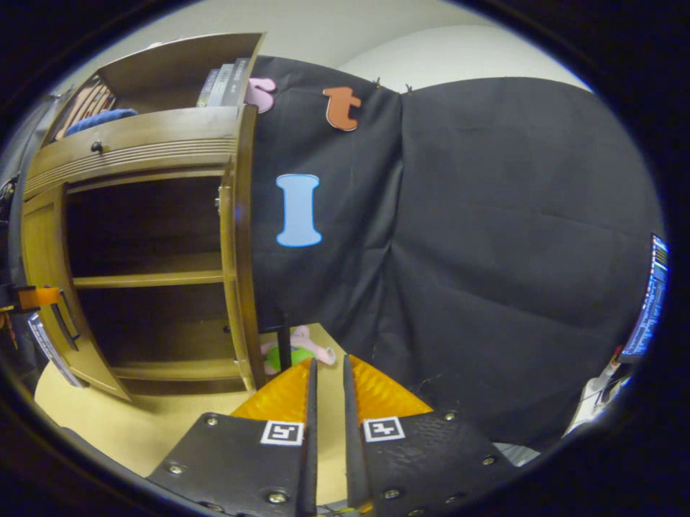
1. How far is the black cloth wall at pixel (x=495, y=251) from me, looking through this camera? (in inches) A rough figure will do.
25
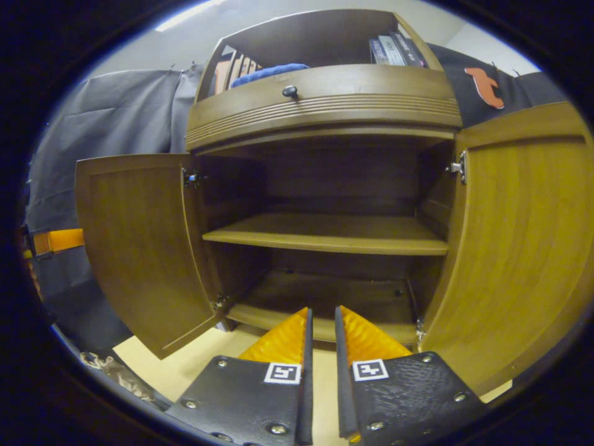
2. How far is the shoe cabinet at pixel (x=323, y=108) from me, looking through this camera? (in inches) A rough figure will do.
10
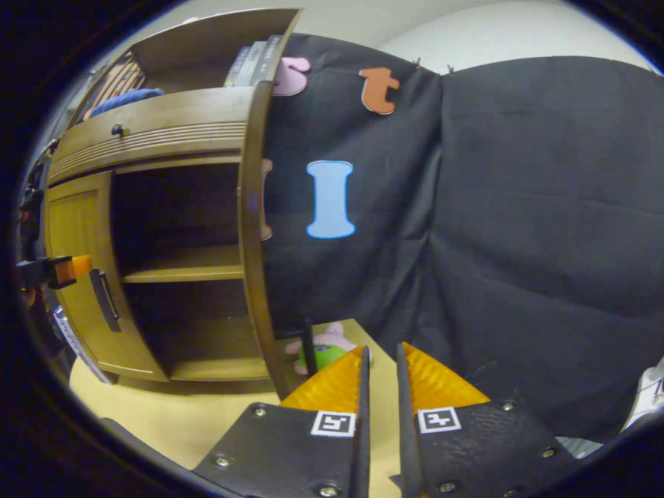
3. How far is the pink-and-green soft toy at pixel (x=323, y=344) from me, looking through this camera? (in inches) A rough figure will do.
24
